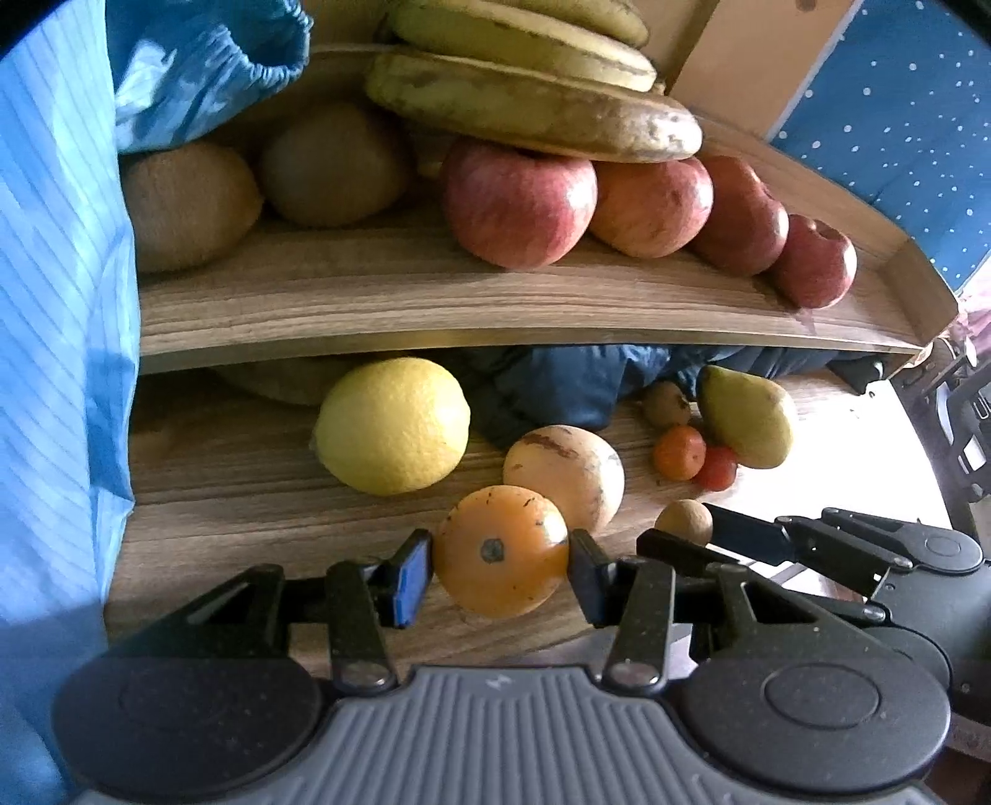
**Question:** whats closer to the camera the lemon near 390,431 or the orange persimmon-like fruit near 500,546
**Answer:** orange persimmon-like fruit

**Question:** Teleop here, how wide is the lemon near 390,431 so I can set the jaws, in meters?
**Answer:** 0.062

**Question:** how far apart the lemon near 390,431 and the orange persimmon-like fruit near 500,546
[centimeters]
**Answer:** 5.9

